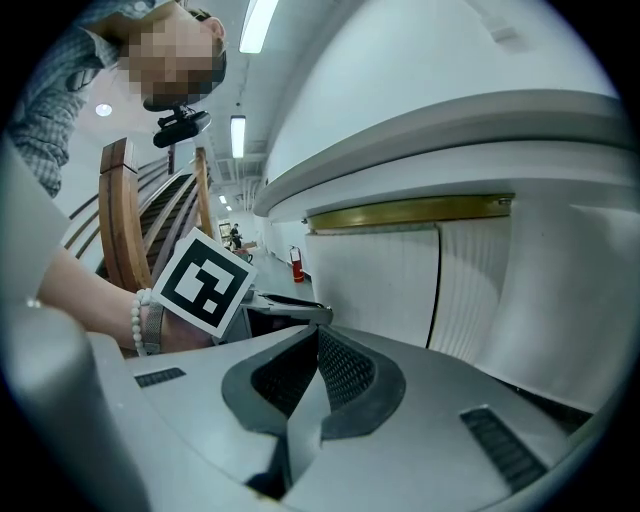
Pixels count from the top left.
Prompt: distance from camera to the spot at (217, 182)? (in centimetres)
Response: I'd estimate 356.4 cm.

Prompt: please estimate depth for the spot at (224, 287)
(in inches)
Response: It's about 4.4 in away.

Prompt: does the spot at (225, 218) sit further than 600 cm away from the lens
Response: No

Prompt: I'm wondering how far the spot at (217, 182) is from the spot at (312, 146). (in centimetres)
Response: Just about 384.2 cm.

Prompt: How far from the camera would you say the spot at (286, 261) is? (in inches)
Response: It's roughly 113.6 in from the lens.

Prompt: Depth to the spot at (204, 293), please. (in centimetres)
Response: 10.2 cm, roughly.

